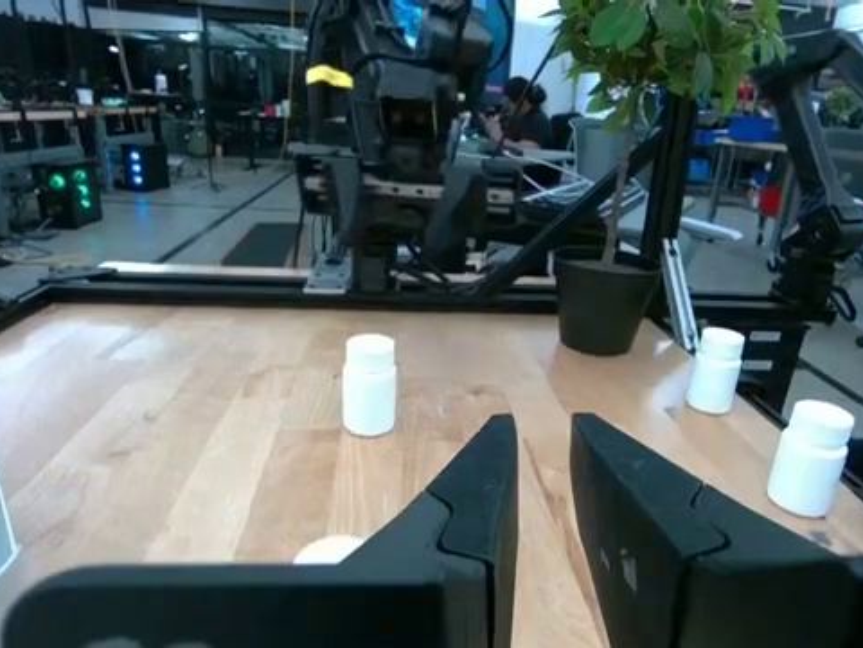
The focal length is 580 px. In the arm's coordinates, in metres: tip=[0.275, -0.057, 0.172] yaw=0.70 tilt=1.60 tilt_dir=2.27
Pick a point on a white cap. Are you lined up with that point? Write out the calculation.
White cap: at (822, 423)
Spot straight below the gripper: below the image
Gap right in the image: about 0.219 m
Gap up in the image: about 0.240 m
Image right, in the arm's axes = (cos(yaw), sin(yaw)) = (cos(0.70), sin(0.70)) = (0.765, 0.644)
Image up, in the arm's axes = (-sin(yaw), cos(yaw)) = (-0.644, 0.765)
Move = gap right * image right + gap up * image up = 0.219 * (0.765, 0.644) + 0.240 * (-0.644, 0.765) = (0.013, 0.325) m
Goal = tip + move = (0.275, -0.057) + (0.013, 0.325) = (0.288, 0.268) m
Distance to move = sqrt(0.013^2 + 0.325^2) = 0.325 m
Lined up (within 0.02 m)? 0.325 >= 0.02, so no
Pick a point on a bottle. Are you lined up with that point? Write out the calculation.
Bottle: at (809, 461)
Spot straight below the gripper: below the image
Gap right in the image: about 0.217 m
Gap up in the image: about 0.239 m
Image right, in the arm's axes = (cos(yaw), sin(yaw)) = (cos(0.70), sin(0.70)) = (0.765, 0.644)
Image up, in the arm's axes = (-sin(yaw), cos(yaw)) = (-0.644, 0.765)
Move = gap right * image right + gap up * image up = 0.217 * (0.765, 0.644) + 0.239 * (-0.644, 0.765) = (0.012, 0.323) m
Goal = tip + move = (0.275, -0.057) + (0.012, 0.323) = (0.287, 0.266) m
Distance to move = sqrt(0.012^2 + 0.323^2) = 0.323 m
Lined up (within 0.02 m)? 0.323 >= 0.02, so no
